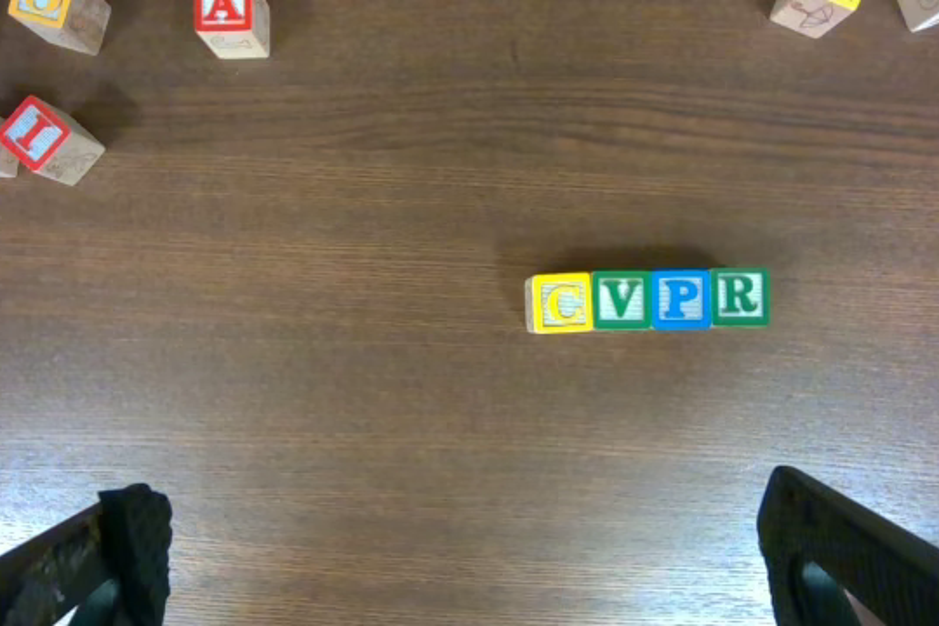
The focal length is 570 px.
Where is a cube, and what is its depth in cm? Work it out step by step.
Location: (42, 136)
Edges: (28, 166), (72, 119)
Span in pixels = √((72 - 28)² + (166 - 119)²) = 64 px
Physical span ≈ 3.3 cm
Distance from the camera = focal length · physical span / span in pixels = 570 · 3.3 / 64 = 29.4 cm
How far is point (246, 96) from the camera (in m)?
0.320
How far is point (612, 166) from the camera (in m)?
0.318
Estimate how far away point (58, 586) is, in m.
0.069
